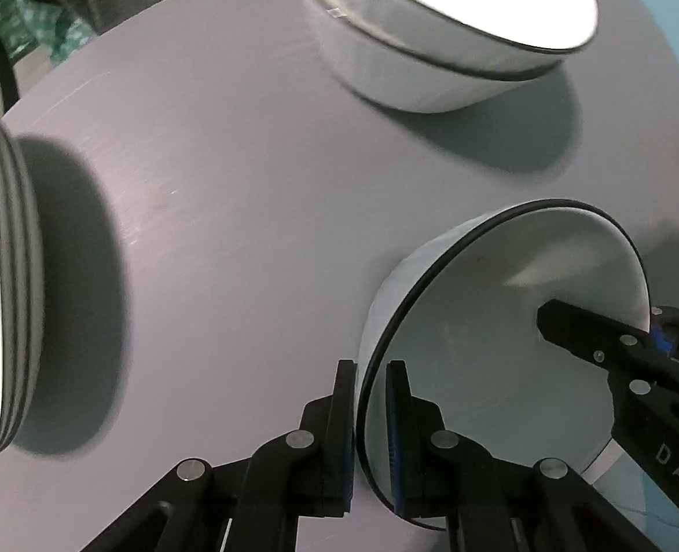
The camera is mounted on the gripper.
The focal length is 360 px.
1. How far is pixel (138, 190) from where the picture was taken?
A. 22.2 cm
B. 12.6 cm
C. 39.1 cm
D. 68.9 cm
B.
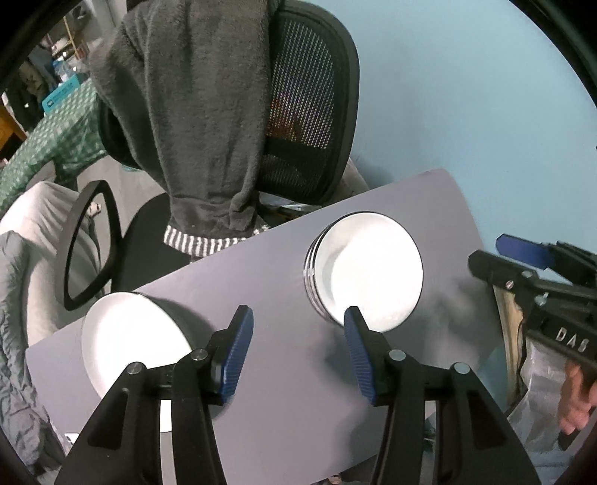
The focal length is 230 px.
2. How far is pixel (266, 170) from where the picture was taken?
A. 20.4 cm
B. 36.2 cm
B.
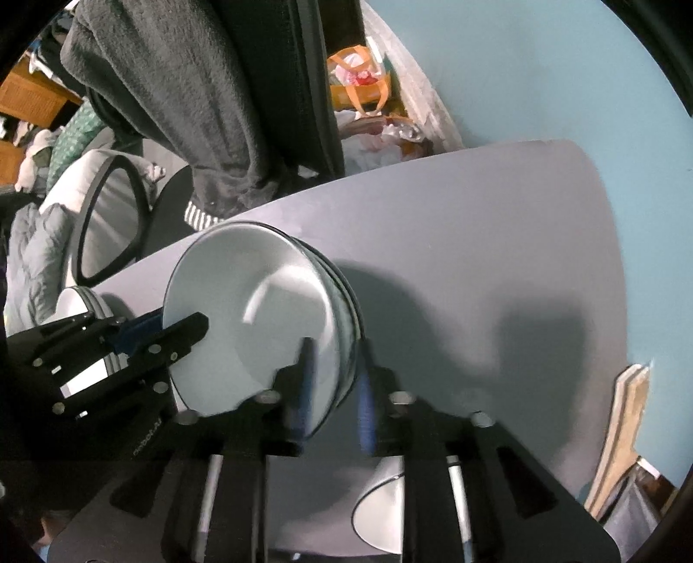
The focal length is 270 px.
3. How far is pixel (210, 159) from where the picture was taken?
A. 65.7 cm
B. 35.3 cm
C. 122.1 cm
B.
